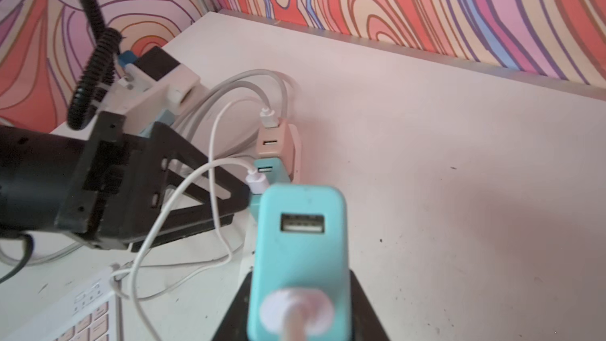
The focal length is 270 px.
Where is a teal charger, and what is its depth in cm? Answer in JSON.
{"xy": [284, 267], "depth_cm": 7.3}
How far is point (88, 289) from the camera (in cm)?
27.4
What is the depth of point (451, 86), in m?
0.31
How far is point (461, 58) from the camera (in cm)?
35.6
